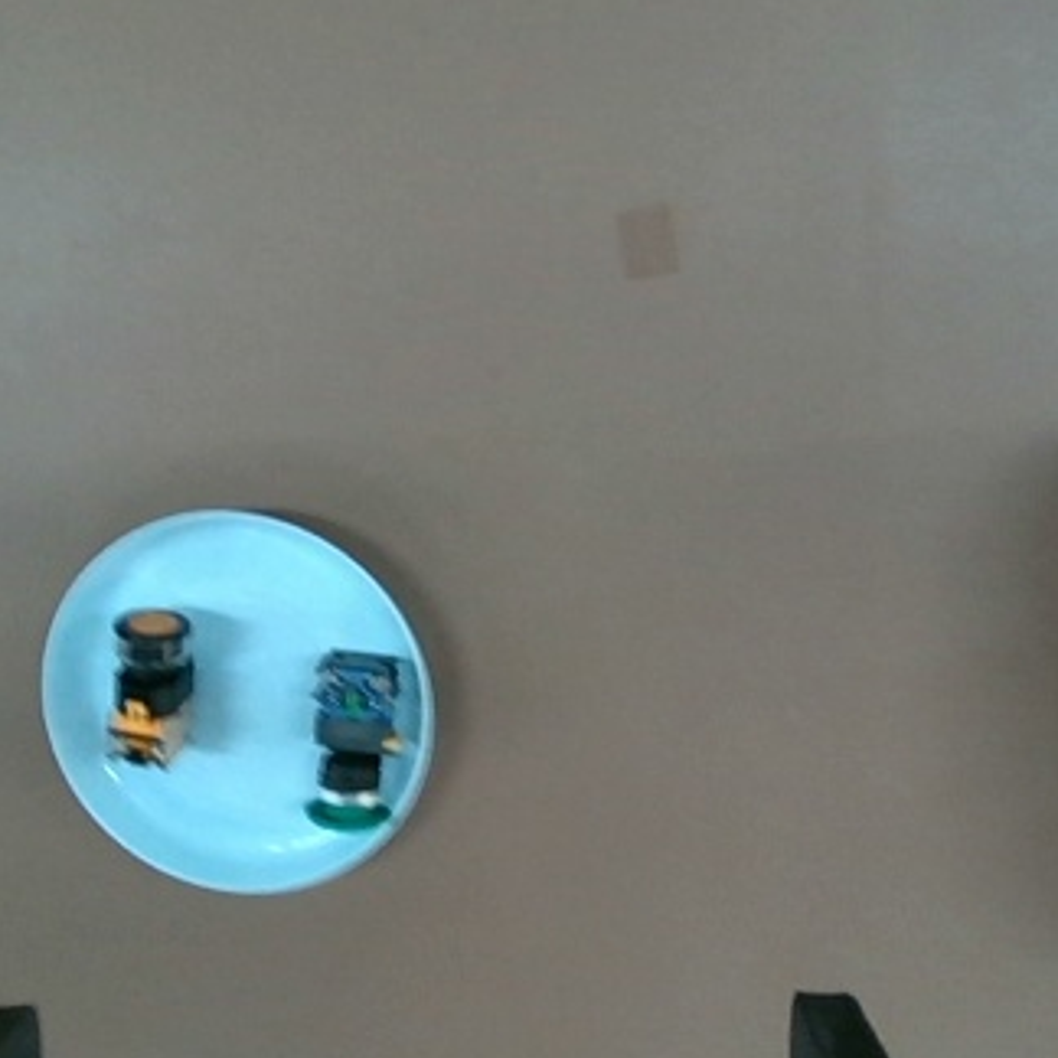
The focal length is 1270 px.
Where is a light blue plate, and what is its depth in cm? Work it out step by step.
Location: (269, 592)
Edge pixels: (95, 560), (381, 847)
Size in pixels = √((381 - 95)² + (847 - 560)²) = 405 px
Real size ≈ 18.8 cm
Distance = focal length × real size / size in pixels = 1270 × 18.8 / 405 = 59.0 cm
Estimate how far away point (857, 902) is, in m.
0.590
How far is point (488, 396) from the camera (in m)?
0.564
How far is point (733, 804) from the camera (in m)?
0.588
